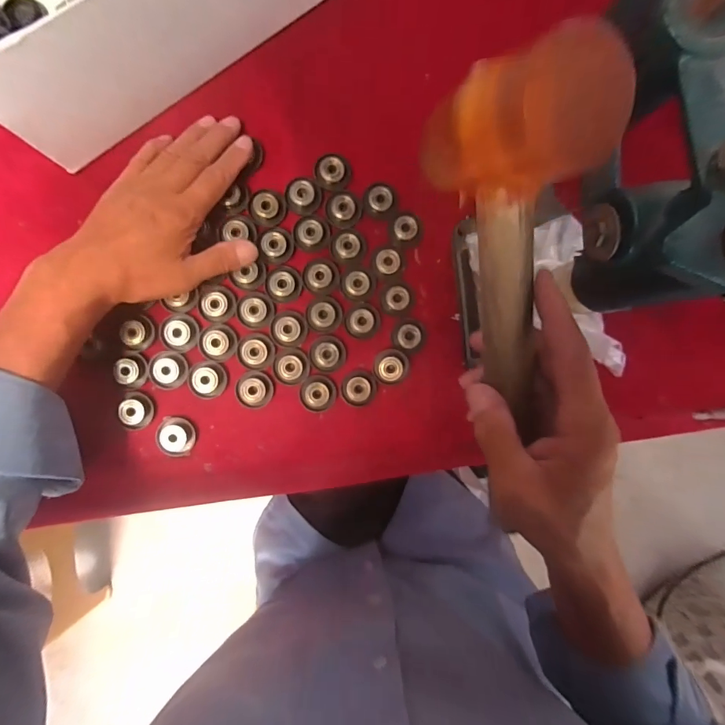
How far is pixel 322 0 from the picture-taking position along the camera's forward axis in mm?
349

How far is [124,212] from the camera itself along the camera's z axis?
0.305m

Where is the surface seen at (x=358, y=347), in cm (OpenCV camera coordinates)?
(-0.4, -1.4, 36.7)

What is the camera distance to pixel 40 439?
0.280 meters

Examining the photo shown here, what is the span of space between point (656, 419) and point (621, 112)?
12.97 inches

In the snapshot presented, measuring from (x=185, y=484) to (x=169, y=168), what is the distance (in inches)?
10.64

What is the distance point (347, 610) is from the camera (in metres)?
0.361

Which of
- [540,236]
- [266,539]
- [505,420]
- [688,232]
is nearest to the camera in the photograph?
[688,232]

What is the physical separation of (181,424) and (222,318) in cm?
10.1

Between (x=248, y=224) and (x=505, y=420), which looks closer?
(x=505, y=420)

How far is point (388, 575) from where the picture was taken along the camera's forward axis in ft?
1.344

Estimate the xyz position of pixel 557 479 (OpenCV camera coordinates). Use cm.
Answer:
(10.3, 6.2, 21.1)

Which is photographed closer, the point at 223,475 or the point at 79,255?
the point at 79,255

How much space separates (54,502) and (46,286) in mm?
185

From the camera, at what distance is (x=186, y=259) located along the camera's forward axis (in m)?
0.319

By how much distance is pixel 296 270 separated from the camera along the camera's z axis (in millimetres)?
358

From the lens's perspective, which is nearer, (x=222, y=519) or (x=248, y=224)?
(x=248, y=224)

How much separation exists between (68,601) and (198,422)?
93.3cm

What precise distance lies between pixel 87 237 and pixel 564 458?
1.162 feet

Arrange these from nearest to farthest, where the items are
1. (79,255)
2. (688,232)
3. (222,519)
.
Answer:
(688,232), (79,255), (222,519)

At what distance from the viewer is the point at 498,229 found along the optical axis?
20.7 centimetres

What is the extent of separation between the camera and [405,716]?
0.240m

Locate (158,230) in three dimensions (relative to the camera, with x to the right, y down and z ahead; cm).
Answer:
(-15.6, -10.1, 30.5)
